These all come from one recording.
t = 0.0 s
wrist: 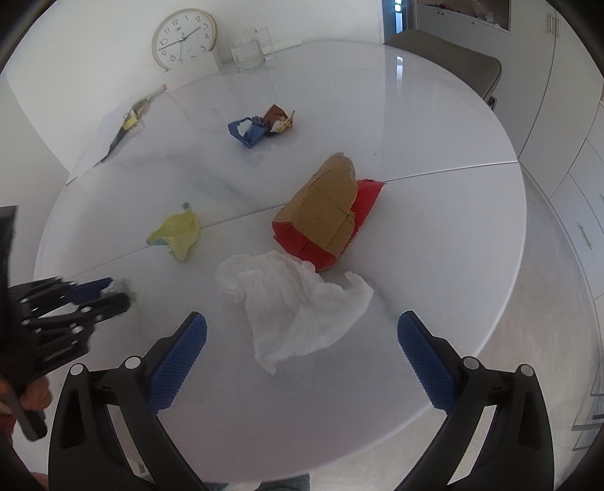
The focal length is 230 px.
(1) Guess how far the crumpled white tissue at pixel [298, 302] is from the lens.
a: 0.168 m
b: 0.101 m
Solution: a
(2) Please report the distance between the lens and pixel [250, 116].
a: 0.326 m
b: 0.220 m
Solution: a
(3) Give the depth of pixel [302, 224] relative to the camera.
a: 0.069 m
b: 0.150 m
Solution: b
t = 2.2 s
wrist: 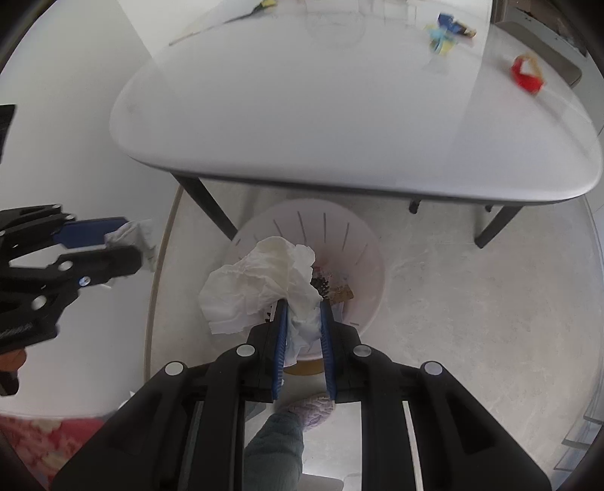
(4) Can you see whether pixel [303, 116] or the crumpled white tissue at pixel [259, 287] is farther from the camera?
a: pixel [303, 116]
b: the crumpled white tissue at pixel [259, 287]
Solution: a
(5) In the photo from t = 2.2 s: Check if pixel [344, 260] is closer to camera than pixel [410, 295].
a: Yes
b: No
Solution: a
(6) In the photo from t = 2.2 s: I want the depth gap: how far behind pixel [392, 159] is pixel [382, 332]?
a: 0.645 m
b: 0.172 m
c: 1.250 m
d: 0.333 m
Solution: a
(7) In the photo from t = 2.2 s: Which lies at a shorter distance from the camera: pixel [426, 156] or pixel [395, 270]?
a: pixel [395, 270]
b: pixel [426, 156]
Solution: b
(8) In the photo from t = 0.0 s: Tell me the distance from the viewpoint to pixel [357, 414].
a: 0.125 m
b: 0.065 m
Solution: a
